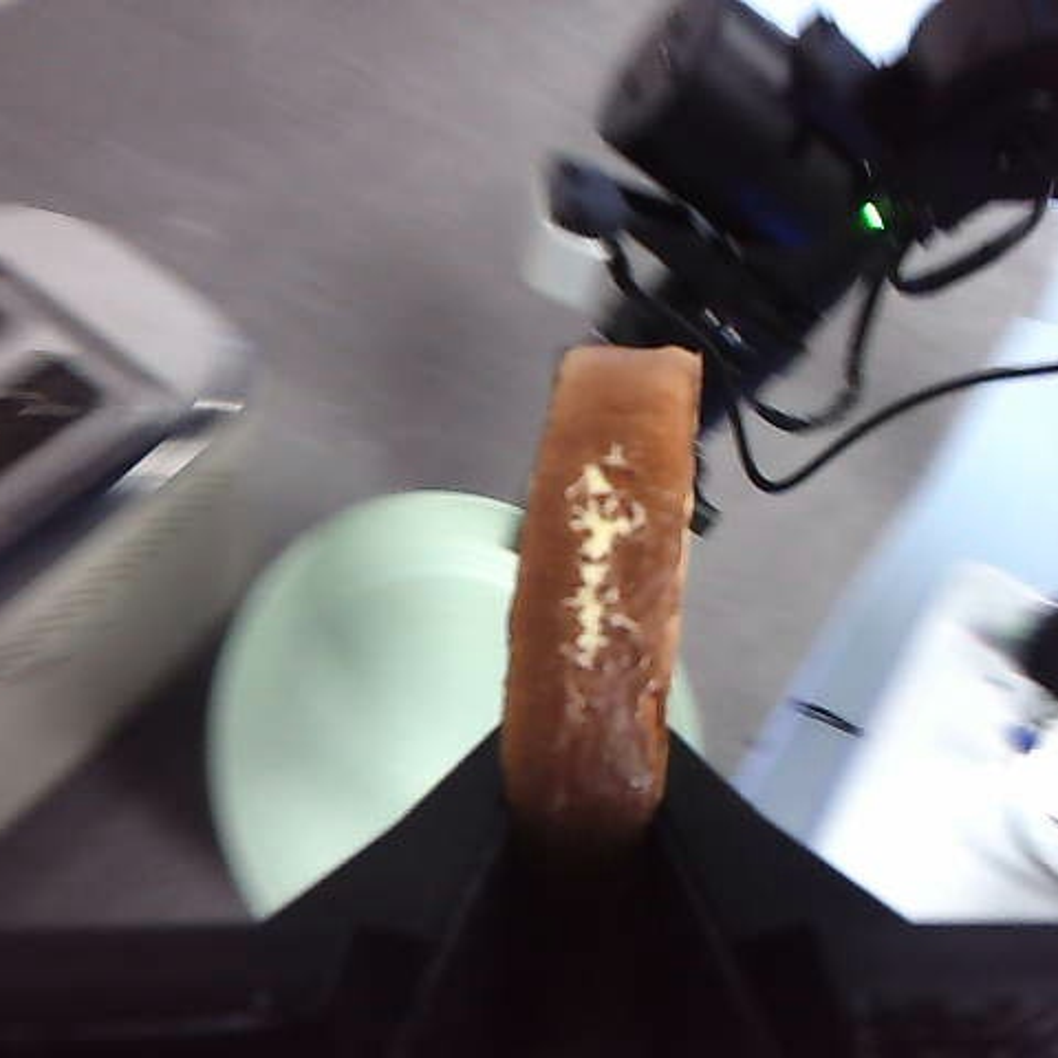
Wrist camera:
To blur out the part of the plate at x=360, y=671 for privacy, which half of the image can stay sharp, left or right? Right.
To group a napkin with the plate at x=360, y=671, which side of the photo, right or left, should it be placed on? Left.
